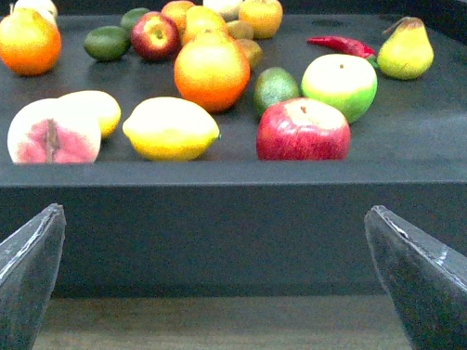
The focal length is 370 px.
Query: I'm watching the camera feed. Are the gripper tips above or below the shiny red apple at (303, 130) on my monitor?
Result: below
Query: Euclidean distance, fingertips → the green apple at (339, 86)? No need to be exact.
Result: 36cm
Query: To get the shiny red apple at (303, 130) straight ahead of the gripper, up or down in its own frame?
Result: down
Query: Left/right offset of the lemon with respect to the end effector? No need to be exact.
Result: left by 2cm
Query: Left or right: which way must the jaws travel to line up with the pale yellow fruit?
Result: left
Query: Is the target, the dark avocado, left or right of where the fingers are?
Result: right
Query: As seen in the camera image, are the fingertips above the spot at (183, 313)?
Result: yes
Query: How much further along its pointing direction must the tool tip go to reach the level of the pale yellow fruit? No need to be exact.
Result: 27cm
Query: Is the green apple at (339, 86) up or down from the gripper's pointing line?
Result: down
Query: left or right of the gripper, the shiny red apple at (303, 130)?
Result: right
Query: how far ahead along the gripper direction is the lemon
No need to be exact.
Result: 21cm
